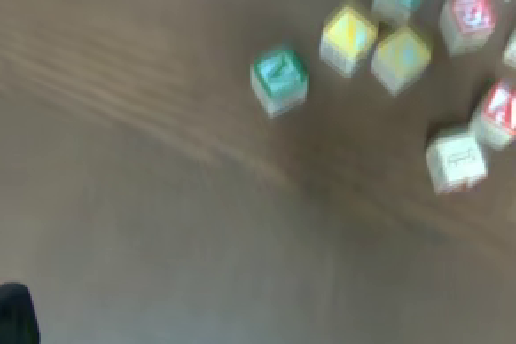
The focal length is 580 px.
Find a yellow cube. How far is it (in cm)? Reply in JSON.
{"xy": [351, 31], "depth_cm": 41.4}
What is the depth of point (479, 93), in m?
0.440
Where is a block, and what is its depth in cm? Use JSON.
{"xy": [281, 80], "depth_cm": 39.6}
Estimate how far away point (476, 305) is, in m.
0.383
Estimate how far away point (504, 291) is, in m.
0.388
